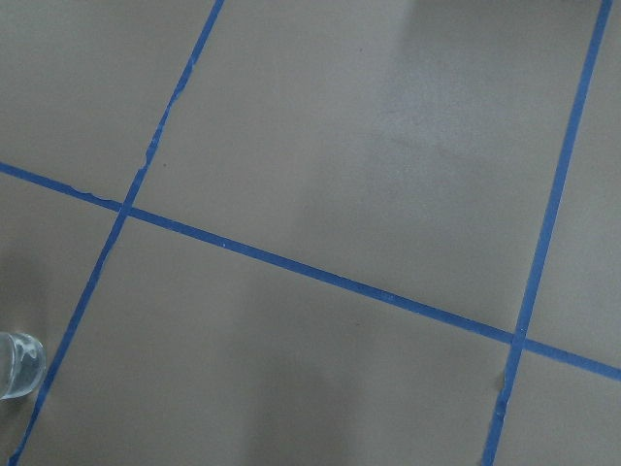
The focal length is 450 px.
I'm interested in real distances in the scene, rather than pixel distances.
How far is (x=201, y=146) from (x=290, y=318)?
20.3 cm

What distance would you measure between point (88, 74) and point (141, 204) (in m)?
0.17

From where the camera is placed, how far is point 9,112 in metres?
0.50

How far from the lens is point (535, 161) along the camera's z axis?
43.7 cm

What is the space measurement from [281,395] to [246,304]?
8.9cm

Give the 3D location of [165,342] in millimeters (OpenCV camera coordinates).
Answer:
(-139, 106, 428)

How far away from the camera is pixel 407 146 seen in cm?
45.2

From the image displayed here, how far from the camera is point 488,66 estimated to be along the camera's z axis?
46.3cm

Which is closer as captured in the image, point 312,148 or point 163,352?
point 163,352

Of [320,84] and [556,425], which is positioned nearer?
[556,425]

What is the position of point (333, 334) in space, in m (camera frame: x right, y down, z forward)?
(0.020, 0.096, 0.417)

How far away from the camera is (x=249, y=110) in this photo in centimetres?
47.5

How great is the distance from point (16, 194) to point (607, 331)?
59.7 cm

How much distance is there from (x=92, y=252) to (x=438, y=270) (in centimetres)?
34.2

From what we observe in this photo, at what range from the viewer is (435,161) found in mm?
445

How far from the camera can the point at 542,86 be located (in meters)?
0.45

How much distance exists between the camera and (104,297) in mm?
443

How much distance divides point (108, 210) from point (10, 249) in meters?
0.11

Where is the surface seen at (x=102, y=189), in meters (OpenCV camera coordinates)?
(-0.219, -0.044, 0.469)

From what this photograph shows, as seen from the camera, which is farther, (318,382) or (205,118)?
(205,118)

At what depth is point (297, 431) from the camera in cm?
40.0
